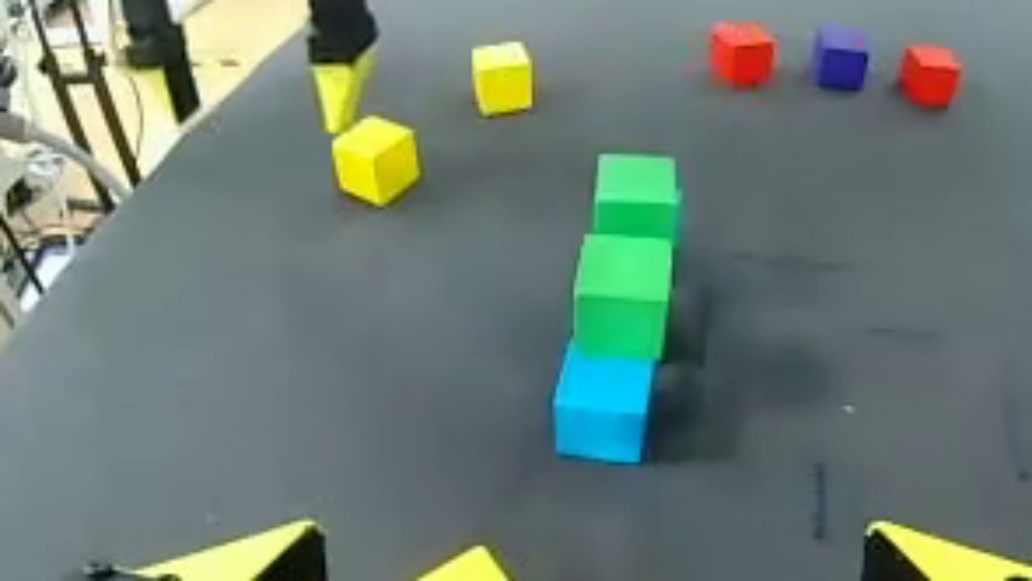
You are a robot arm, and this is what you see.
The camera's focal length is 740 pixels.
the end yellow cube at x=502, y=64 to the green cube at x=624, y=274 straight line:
22 cm
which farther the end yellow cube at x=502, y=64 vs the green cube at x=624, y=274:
the end yellow cube
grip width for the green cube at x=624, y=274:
3 cm
